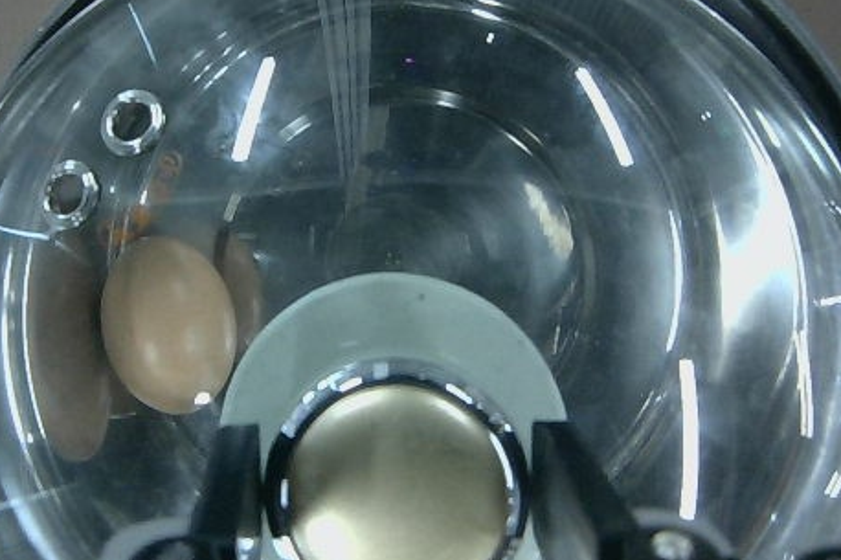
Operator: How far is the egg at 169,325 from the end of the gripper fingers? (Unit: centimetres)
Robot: 10.7
